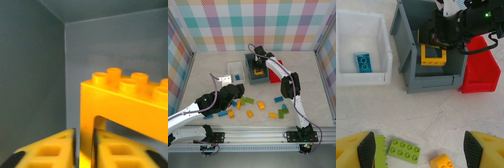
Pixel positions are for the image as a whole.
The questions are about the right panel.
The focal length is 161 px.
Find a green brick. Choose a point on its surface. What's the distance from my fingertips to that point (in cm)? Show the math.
Where the fingertips would meet: at (419, 140), depth ~ 9.3 cm
Green brick: at (403, 150), depth ~ 32.4 cm
Ahead = object depth - fingertip depth = 32.4 - 9.3 = 23.1 cm
Right of the fingertips ~ -3.0 cm
Down from the fingertips ~ 10.9 cm
Distance = sqrt(ahead**2 + right**2 + down**2) = sqrt(23.1**2 + (-3.0)**2 + 10.9**2) = 25.7 cm
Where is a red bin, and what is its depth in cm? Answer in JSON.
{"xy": [480, 69], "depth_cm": 52.4}
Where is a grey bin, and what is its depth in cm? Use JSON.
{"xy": [401, 38], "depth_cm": 42.1}
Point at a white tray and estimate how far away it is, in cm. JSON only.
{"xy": [361, 78], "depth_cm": 34.9}
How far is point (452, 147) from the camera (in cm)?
38.2
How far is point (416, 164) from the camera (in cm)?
33.6
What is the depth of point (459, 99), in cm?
46.2
